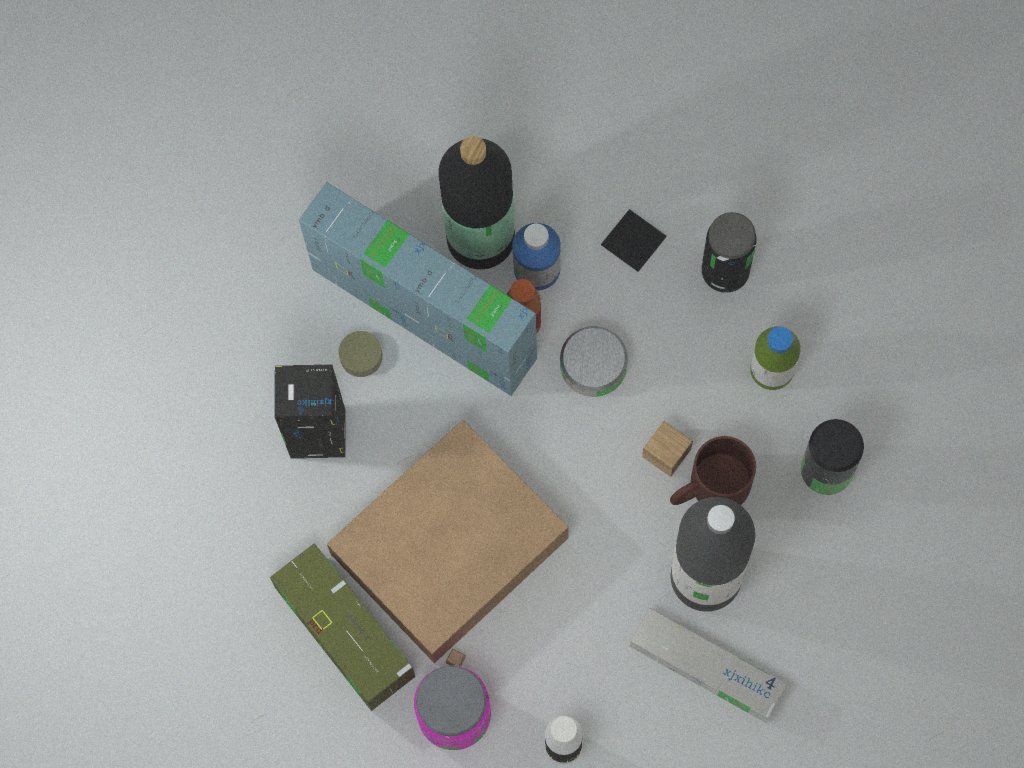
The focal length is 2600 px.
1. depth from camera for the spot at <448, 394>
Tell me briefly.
The z-distance from the camera to the spot at <448, 394> is 3.29 m.
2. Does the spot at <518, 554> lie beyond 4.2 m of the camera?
No
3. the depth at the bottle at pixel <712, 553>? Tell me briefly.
The camera sees the bottle at pixel <712, 553> at a depth of 2.96 m.
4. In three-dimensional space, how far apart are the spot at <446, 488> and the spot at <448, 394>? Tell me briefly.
Measured point to point, the spot at <446, 488> and the spot at <448, 394> are 0.15 m apart.
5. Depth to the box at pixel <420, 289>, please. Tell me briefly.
In camera coordinates, the box at pixel <420, 289> has a depth of 3.13 m.
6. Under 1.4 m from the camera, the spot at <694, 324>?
No
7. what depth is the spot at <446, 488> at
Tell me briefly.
Measured from the camera, the spot at <446, 488> is 3.19 m away.
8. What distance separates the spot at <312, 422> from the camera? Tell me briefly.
The estimated depth of the spot at <312, 422> from the camera is 3.11 m.
